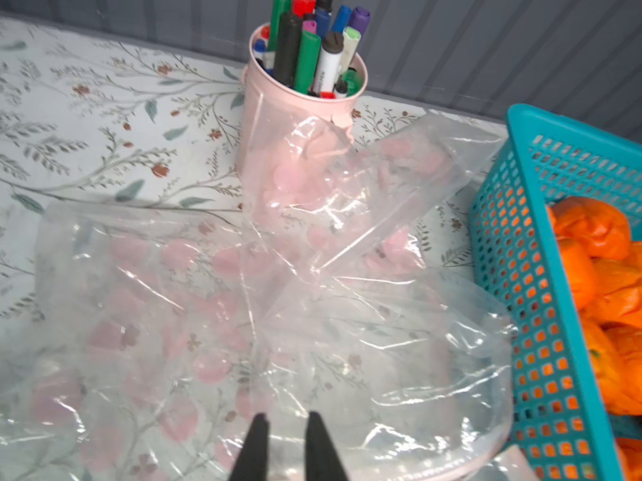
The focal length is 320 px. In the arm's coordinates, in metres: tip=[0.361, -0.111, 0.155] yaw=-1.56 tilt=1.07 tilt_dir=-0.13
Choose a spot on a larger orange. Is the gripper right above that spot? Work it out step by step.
Larger orange: at (627, 302)
Going straight down, the gripper lands at: (234, 452)
Gap right in the picture ≈ 0.328 m
Gap up in the picture ≈ 0.105 m
Picture right, in the arm's axes = (cos(yaw), sin(yaw)) = (cos(-1.56), sin(-1.56)) = (0.011, -1.000)
Picture up, in the arm's axes = (-sin(yaw), cos(yaw)) = (1.000, 0.011)
Move = gap right × picture right + gap up × picture up = 0.328 × (0.011, -1.000) + 0.105 × (1.000, 0.011) = (0.109, -0.327) m
Goal = tip + move = (0.361, -0.111) + (0.109, -0.327) = (0.470, -0.438) m
Length of the move = √(0.109² + (-0.327)²) = 0.345 m
Lined up (within 0.02 m)? 0.345 ≥ 0.02, so no
